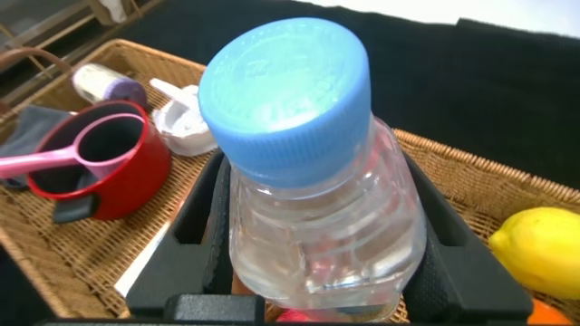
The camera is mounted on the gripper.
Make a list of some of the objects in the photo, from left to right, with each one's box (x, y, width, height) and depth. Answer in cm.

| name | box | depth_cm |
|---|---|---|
| gray cloth | [0, 105, 71, 84] | 41.4 |
| wicker basket | [0, 40, 580, 284] | 33.1 |
| pink ladle | [0, 113, 144, 66] | 37.3 |
| red pot | [28, 101, 142, 122] | 30.2 |
| white plastic scoop | [150, 79, 67, 77] | 40.6 |
| yellow lemon | [488, 207, 92, 93] | 21.1 |

